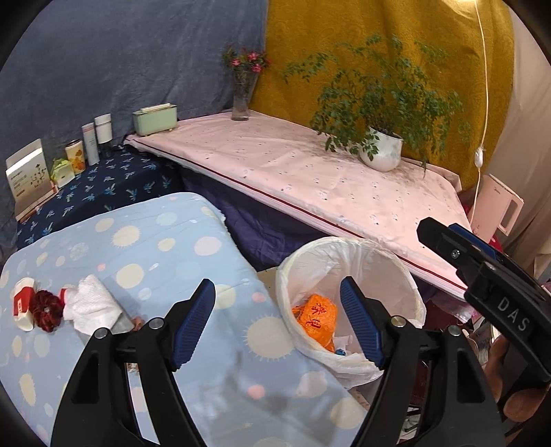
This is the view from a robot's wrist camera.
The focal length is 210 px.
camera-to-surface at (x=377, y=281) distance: 391 mm
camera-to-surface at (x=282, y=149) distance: 695 mm
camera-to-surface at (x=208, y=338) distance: 232 mm
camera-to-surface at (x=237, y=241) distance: 847 mm
